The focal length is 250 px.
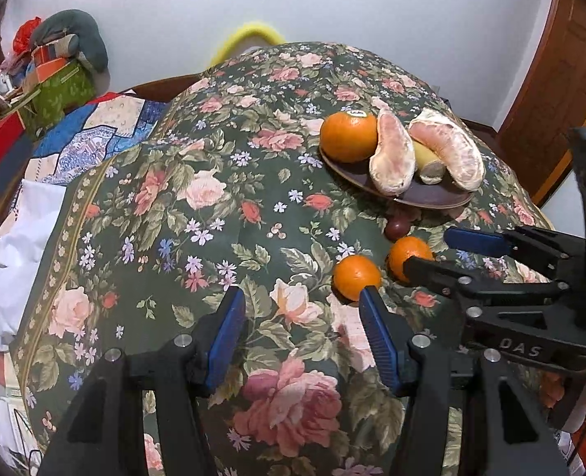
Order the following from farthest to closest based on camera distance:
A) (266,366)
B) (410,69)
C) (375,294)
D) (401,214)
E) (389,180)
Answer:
(410,69) → (401,214) → (389,180) → (266,366) → (375,294)

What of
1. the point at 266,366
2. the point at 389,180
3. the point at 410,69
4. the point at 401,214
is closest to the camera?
the point at 266,366

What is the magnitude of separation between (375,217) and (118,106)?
0.869m

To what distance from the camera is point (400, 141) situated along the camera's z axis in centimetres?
21.9

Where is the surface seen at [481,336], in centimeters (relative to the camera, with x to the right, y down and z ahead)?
(8.3, 4.5, 8.3)

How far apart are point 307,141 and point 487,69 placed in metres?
2.062

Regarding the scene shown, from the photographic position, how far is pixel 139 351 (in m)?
0.132

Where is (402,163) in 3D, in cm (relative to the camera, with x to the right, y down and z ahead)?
(10.1, -6.9, 21.2)

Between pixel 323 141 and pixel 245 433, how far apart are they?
25.7cm

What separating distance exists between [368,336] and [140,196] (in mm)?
244

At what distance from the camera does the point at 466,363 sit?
6.2cm

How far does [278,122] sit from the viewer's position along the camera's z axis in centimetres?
32.3

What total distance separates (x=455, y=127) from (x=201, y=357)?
1.039ft

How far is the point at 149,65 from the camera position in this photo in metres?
1.015

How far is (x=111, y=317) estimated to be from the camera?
0.499 feet

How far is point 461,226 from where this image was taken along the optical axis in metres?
0.227

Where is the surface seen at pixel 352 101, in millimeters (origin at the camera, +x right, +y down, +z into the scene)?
(102, -237, 387)

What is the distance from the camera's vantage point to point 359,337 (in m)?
0.156

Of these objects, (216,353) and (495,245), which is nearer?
(216,353)

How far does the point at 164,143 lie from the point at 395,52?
1.556 meters

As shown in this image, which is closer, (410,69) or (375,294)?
(375,294)

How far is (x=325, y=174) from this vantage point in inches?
9.87

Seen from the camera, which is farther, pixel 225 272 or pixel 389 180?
pixel 389 180
